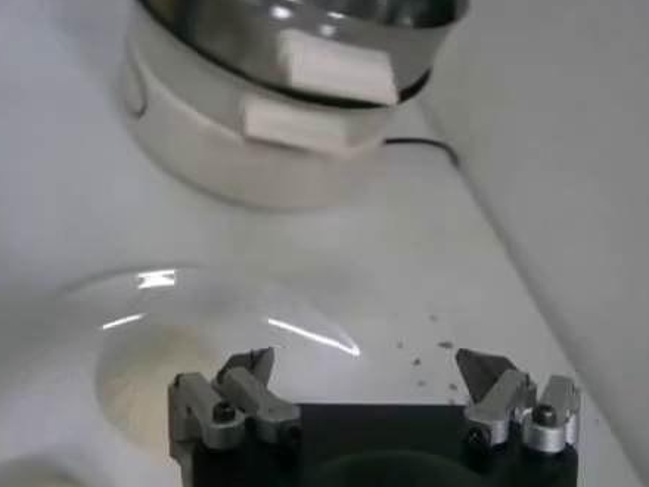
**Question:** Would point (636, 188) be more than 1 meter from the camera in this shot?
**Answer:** Nope.

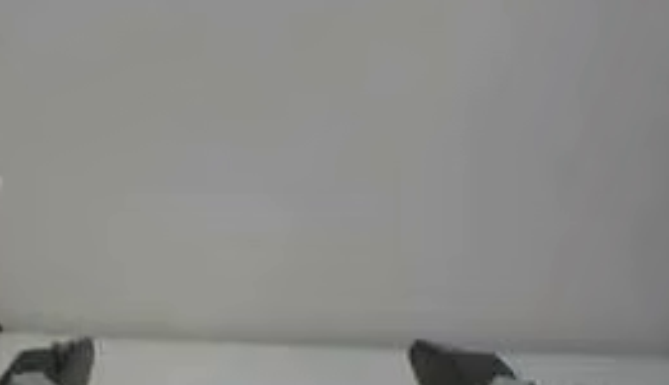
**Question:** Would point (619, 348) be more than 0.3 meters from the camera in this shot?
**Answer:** Yep.

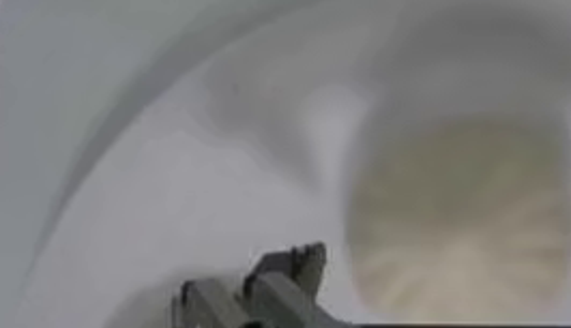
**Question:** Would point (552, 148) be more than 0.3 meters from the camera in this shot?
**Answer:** Nope.

